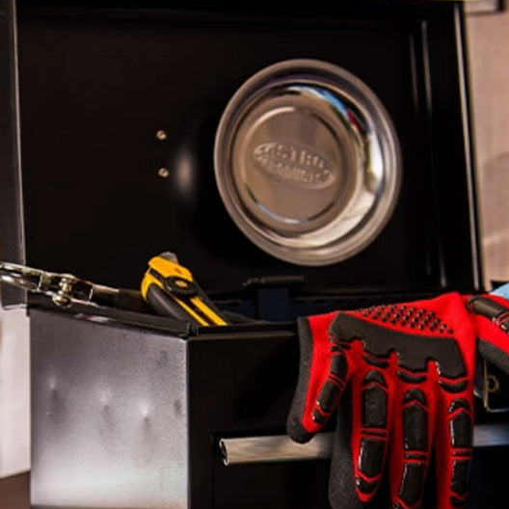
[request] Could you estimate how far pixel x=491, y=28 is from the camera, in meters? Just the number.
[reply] 1.924
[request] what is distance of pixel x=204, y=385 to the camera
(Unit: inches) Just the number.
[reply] 47.7
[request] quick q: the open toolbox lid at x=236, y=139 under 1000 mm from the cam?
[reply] no
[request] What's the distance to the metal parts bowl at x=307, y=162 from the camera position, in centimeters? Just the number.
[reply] 158.9
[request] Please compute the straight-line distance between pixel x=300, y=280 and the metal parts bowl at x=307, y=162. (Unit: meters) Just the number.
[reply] 0.092
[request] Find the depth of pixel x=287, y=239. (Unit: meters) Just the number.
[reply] 1.586
